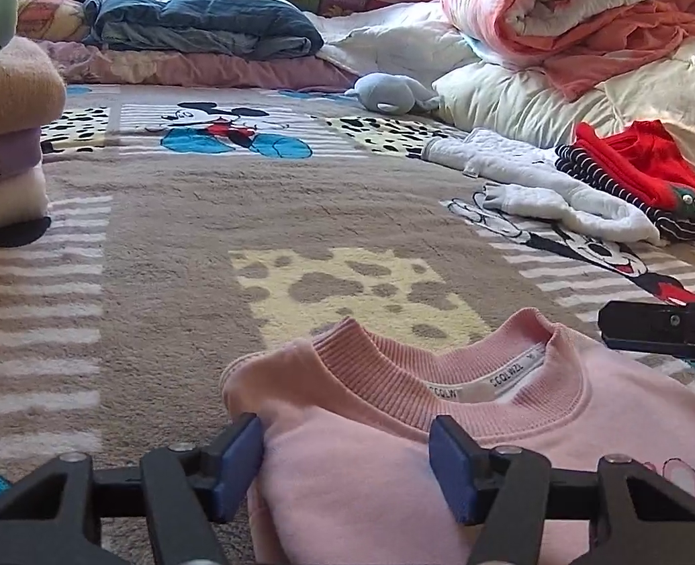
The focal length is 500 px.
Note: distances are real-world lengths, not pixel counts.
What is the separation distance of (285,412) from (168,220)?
0.782ft

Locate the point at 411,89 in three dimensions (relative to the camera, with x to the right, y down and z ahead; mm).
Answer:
(141, -432, 1053)

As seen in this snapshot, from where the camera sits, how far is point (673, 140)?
0.655 metres

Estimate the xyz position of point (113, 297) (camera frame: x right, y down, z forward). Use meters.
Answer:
(-0.127, 0.007, 0.250)

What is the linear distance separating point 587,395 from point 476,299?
5.68 inches

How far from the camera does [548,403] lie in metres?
0.191

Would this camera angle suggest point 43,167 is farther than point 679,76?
No

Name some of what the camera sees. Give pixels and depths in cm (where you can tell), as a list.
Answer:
- cartoon-print blanket [172, 241]: 32.3 cm
- pale pink sweatshirt [358, 482]

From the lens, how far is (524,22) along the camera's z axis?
814 millimetres

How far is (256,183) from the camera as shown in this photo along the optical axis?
446 millimetres

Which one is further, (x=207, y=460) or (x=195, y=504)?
(x=207, y=460)

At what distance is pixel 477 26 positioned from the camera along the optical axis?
35.91 inches

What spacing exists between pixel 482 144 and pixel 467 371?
2.082 ft

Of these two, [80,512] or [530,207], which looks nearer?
[80,512]

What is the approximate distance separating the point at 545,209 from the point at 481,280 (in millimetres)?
198

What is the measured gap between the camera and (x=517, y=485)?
83mm

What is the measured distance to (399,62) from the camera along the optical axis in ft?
3.951

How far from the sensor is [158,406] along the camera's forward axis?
0.612ft
